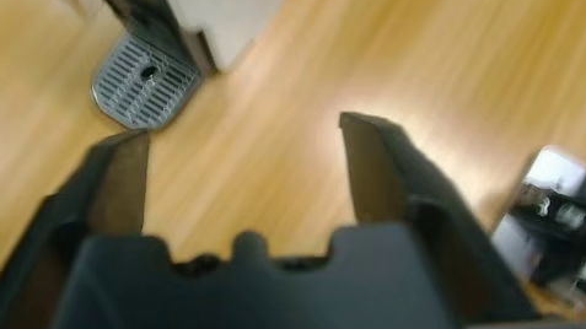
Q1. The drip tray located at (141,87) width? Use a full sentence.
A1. The span of the drip tray located at (141,87) from edge to edge is 83 mm.

